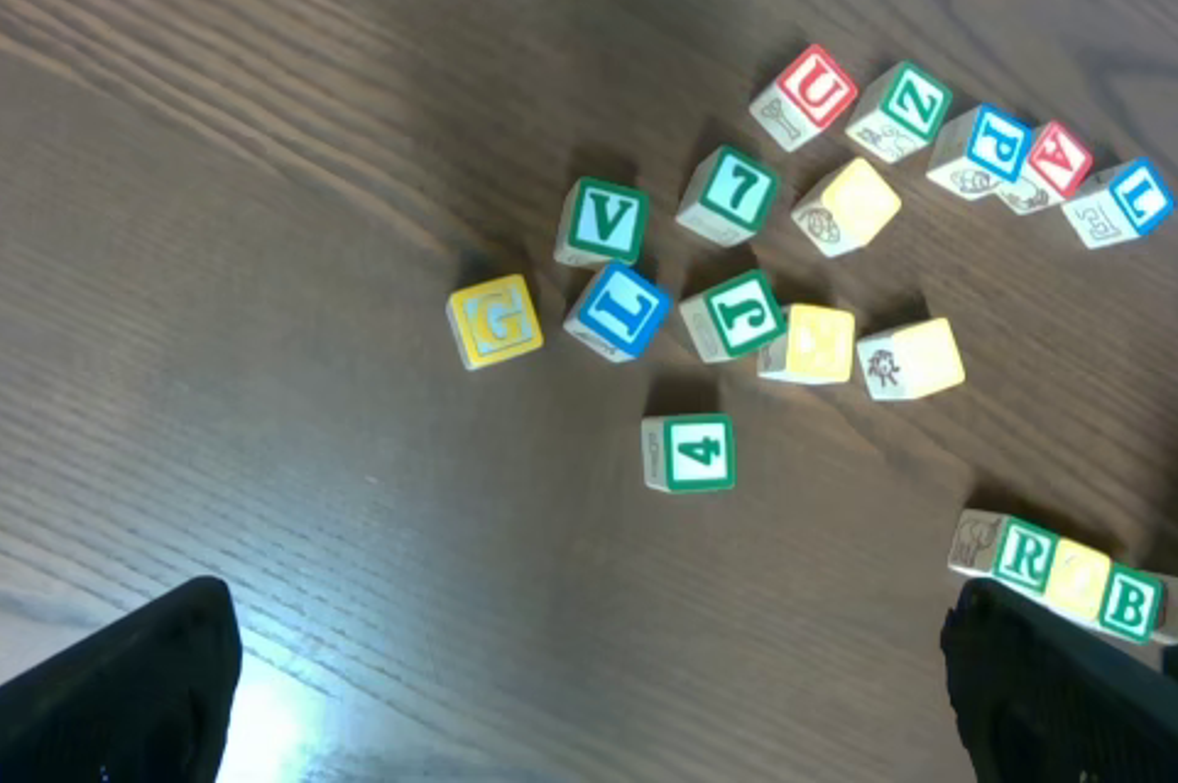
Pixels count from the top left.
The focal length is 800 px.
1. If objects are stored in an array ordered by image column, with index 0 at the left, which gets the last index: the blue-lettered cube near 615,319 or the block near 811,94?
the block
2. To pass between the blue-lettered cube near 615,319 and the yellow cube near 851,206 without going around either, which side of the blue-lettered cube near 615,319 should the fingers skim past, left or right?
right
